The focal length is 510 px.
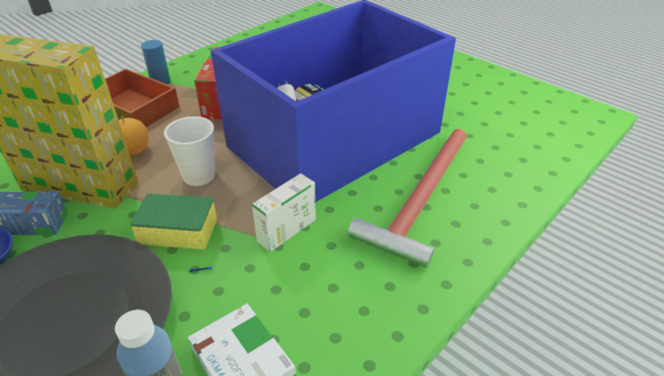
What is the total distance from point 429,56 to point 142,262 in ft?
1.58

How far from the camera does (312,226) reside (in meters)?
0.70

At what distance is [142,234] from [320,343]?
274mm

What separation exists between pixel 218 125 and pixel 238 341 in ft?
1.47

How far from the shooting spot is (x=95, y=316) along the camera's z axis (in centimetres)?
58.2

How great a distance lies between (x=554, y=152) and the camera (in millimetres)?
826

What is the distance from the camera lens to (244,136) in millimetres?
760

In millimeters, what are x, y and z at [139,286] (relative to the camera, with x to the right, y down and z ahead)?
(-230, 118, 608)

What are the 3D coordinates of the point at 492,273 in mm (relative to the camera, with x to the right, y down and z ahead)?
(200, 107, 635)

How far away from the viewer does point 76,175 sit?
69.6 centimetres

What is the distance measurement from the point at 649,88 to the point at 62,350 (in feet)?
8.85

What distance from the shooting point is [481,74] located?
1.02 meters

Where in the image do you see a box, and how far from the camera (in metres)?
(61, 122), 0.635 metres

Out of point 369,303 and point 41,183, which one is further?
point 41,183

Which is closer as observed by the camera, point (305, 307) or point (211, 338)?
point (211, 338)

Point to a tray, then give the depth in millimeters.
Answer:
(139,92), 959 millimeters

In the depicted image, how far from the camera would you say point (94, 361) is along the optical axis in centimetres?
53.8

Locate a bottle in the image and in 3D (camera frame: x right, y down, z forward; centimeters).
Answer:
[144, 347], at (-16.4, 13.9, 44.5)

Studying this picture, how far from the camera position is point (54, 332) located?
1.857 feet

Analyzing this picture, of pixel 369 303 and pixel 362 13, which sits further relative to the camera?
pixel 362 13
